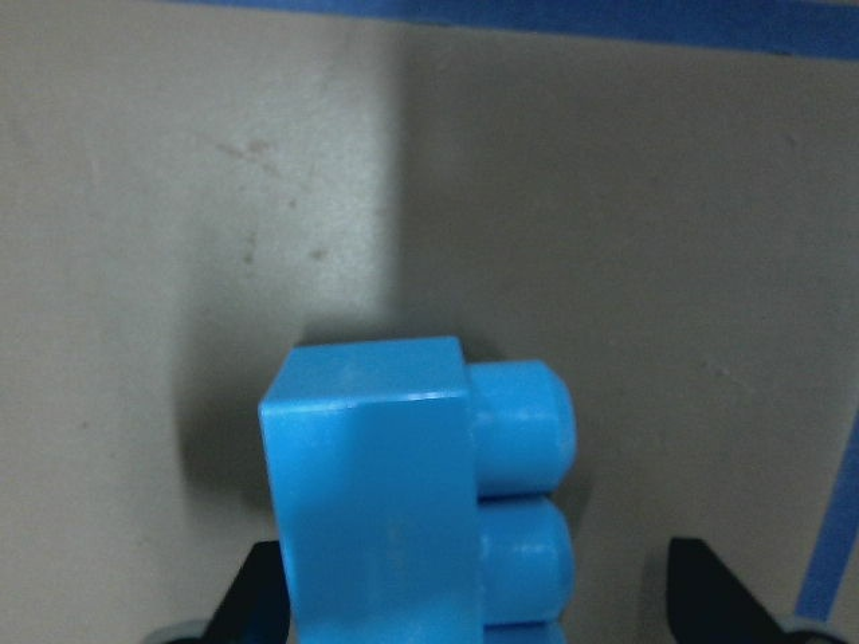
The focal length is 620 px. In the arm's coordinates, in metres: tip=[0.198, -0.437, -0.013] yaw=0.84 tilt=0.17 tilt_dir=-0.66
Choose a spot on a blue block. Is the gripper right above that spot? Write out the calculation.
Blue block: pixel (397, 442)
Where the gripper would land: (481, 547)
Error right in the image ≈ -0.017 m
Error up in the image ≈ 0.051 m
Image right, in the arm's axes = (cos(yaw), sin(yaw)) = (cos(0.84), sin(0.84)) = (0.667, 0.745)
Image up, in the arm's axes = (-sin(yaw), cos(yaw)) = (-0.745, 0.667)
Move = error right × image right + error up × image up = -0.017 × (0.667, 0.745) + 0.051 × (-0.745, 0.667) = (-0.049, 0.021) m
Goal = tip + move = (0.198, -0.437) + (-0.049, 0.021) = (0.149, -0.416) m
Length of the move = √((-0.049)² + 0.021²) = 0.053 m
Lined up (within 0.02 m)? 0.053 ≥ 0.02, so no
